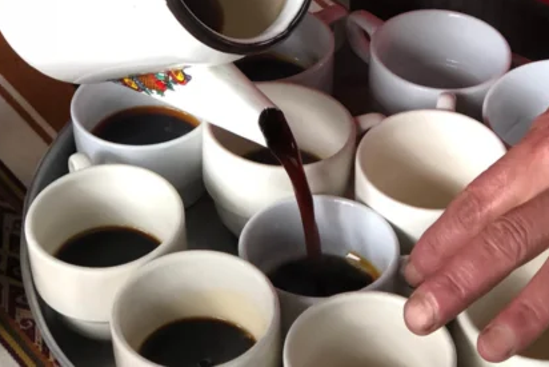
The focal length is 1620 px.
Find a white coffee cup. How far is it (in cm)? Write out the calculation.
Pixel: (88, 215)
Edge pixels: (47, 303), (148, 170)
Apparent size = sqrt((148 - 47)**2 + (303 - 170)**2) = 167 px
Real size ~ 8.7 cm
Distance from the camera = focal length * real size / apparent size = 1620 * 8.7 / 167 = 84.4 cm
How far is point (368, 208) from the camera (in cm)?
84.1
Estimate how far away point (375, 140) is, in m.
0.89
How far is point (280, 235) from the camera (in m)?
0.85
